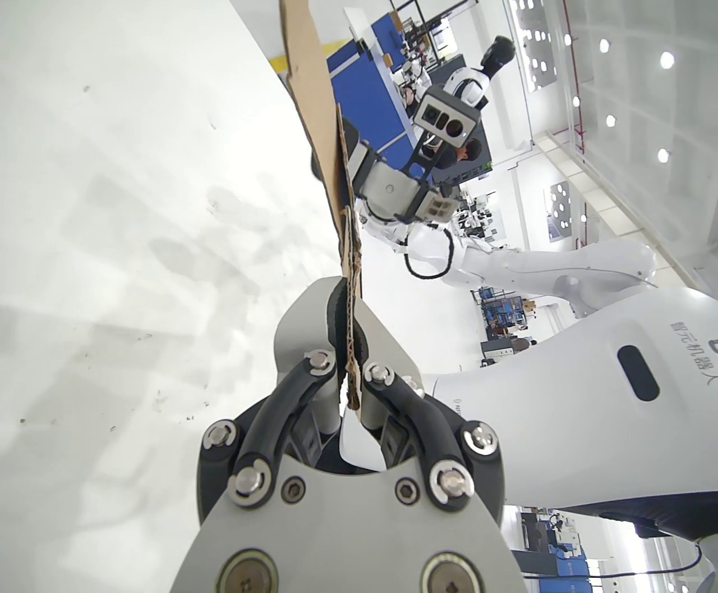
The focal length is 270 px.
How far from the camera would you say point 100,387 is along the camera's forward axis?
21.1cm

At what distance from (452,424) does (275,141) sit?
57.2 cm

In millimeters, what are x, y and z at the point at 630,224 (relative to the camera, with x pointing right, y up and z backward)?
(5499, 1539, -4848)

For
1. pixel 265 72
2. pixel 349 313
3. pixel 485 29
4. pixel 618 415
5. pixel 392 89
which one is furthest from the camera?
pixel 485 29

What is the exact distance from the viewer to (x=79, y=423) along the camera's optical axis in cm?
19.4

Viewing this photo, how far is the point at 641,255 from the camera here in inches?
15.56

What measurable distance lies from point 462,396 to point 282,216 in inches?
16.72

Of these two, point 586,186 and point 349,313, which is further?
point 586,186

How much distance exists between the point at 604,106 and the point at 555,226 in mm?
2477

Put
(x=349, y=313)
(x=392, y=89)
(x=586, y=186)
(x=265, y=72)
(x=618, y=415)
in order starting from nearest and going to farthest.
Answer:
(x=349, y=313) < (x=618, y=415) < (x=265, y=72) < (x=392, y=89) < (x=586, y=186)

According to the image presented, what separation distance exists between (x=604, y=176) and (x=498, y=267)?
7.47 metres

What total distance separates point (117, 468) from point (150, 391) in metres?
0.07

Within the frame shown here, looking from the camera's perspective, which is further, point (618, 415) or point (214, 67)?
point (214, 67)

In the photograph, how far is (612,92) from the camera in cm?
450.7

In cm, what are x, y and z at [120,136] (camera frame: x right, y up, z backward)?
(-24.5, 17.9, -26.9)

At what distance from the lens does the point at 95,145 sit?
24.5cm

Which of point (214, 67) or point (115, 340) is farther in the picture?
point (214, 67)

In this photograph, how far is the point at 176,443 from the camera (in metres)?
0.25

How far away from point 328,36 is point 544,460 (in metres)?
4.08

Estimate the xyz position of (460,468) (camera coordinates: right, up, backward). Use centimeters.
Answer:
(2.6, -3.8, -6.0)

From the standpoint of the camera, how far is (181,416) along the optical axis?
26.0cm

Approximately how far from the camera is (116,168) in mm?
260

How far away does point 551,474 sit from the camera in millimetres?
308
